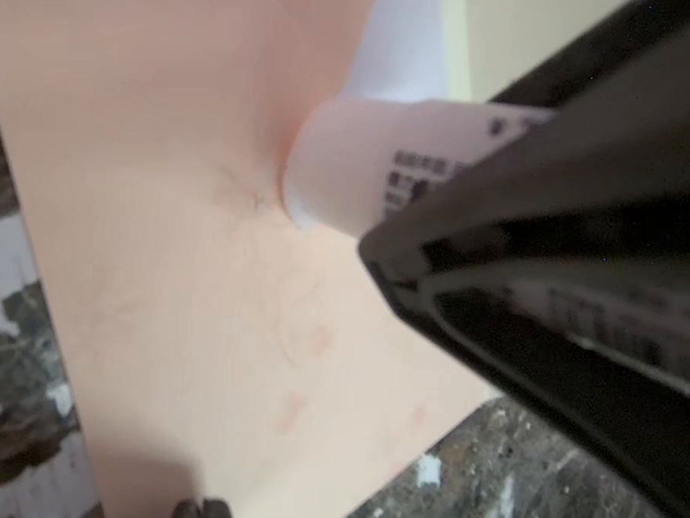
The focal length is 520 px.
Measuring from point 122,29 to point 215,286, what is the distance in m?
0.04

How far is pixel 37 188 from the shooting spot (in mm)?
66

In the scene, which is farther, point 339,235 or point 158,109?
point 339,235

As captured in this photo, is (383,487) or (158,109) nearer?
(158,109)

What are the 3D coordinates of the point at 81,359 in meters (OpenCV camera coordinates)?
(-0.041, 0.015, 0.075)

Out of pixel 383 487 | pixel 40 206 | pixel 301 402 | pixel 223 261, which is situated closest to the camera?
pixel 40 206

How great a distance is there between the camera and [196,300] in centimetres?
9.0

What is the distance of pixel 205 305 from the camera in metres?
0.09

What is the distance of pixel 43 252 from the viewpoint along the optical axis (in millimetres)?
68

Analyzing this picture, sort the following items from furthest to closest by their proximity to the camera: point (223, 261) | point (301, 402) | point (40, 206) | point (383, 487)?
point (383, 487), point (301, 402), point (223, 261), point (40, 206)

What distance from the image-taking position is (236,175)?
0.300 ft

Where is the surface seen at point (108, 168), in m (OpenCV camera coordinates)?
(-0.036, -0.013, 0.074)

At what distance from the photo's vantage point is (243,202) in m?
0.09

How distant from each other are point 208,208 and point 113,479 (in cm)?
4.7

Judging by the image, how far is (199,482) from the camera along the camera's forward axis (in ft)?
0.32

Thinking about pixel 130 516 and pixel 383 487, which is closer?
pixel 130 516

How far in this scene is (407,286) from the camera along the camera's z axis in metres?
0.08

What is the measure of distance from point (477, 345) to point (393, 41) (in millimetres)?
68

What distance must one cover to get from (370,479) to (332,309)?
4.5 cm

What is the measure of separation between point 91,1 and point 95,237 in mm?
33

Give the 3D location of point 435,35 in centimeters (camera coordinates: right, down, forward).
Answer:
(1.8, -4.7, 12.3)

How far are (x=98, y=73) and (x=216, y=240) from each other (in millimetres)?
34

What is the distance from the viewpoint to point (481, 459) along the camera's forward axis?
0.18 metres
